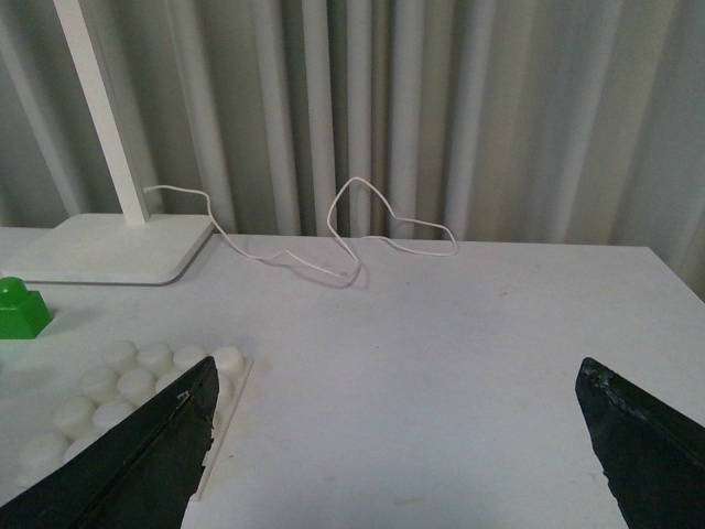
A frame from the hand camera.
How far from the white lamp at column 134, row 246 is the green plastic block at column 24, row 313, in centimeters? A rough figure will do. 16 centimetres
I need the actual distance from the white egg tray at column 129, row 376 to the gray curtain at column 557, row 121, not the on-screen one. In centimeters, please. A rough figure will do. 54 centimetres
